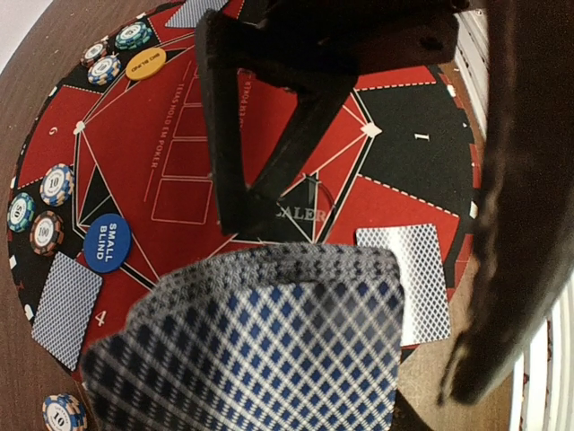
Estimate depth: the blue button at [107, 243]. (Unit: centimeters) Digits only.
20.7

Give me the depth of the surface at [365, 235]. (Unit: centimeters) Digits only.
20.7

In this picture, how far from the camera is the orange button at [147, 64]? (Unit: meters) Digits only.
0.265

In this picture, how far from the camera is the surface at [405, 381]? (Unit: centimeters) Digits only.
18.1

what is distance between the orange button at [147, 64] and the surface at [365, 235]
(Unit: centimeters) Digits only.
27.9

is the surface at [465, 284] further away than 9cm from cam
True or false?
true

